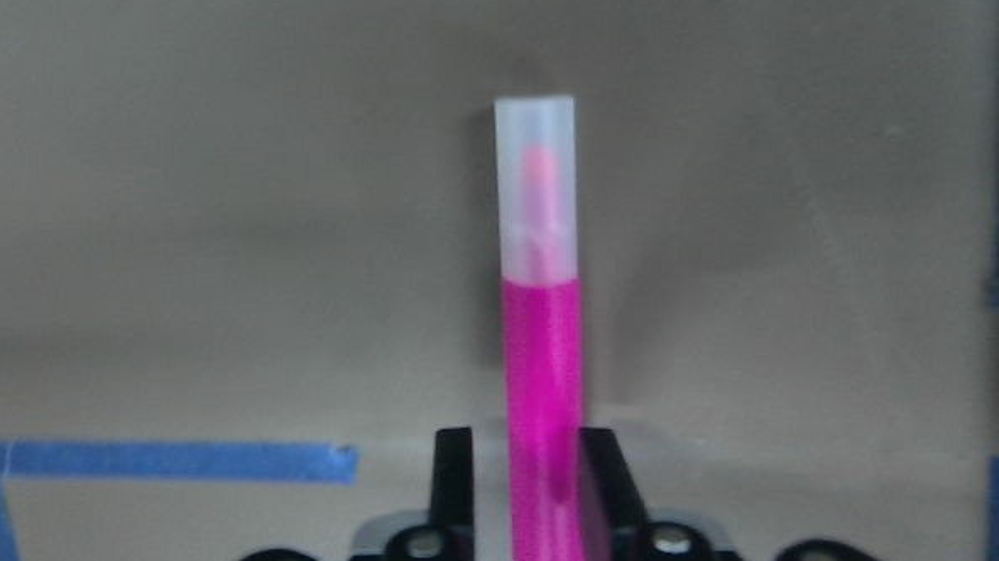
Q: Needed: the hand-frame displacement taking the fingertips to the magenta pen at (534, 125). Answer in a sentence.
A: For the tool tip to get to the magenta pen at (534, 125), move it 0.2 centimetres right, 7.2 centimetres up and 0.0 centimetres forward.
